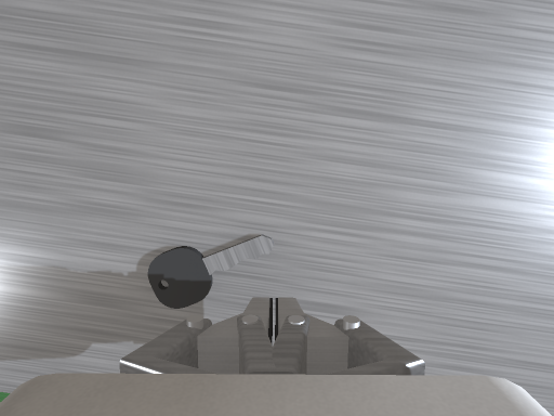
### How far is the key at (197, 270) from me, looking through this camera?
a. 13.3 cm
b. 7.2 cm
a. 13.3 cm

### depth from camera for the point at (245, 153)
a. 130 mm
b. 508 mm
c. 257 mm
a. 130 mm

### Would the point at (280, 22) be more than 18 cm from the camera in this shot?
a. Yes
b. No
b. No

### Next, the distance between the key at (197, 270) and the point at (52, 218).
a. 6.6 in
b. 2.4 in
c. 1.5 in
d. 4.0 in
b. 2.4 in

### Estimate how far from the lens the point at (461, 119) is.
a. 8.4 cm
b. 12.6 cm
b. 12.6 cm

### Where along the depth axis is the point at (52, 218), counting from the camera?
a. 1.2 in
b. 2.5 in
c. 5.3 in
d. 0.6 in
c. 5.3 in

